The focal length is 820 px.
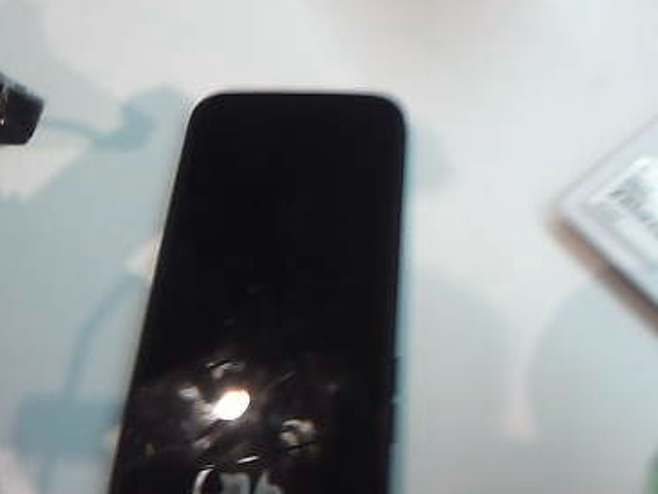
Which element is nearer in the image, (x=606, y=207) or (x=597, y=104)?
(x=606, y=207)

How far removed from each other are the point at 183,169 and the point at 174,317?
0.056 metres

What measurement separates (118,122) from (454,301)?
5.74 inches

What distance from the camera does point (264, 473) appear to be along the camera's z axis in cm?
24.2

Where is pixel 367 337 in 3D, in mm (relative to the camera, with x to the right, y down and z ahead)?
(12, 28, 255)

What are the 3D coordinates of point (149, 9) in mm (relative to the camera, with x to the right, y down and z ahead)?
(-75, -99, 335)

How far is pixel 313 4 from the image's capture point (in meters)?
0.325

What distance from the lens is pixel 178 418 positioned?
25.2cm

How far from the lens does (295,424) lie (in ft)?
0.808

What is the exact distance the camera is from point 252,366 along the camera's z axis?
25.6 centimetres

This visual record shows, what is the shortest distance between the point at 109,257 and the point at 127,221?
0.048 ft

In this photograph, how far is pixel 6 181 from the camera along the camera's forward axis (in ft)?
1.013

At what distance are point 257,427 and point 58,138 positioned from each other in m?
0.142

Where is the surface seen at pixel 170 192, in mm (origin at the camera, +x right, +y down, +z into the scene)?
(-57, -20, 297)

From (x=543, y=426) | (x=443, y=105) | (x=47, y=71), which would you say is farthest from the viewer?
(x=47, y=71)

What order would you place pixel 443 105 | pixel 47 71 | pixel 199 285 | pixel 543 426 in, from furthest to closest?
pixel 47 71
pixel 443 105
pixel 199 285
pixel 543 426

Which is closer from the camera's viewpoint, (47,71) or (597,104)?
(597,104)

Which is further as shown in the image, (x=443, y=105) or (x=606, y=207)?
(x=443, y=105)

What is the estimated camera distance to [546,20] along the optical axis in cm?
30.6

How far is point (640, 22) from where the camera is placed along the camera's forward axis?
30.1cm

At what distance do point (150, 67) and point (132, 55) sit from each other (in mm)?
11

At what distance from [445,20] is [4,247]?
185 mm

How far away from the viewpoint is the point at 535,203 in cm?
27.6
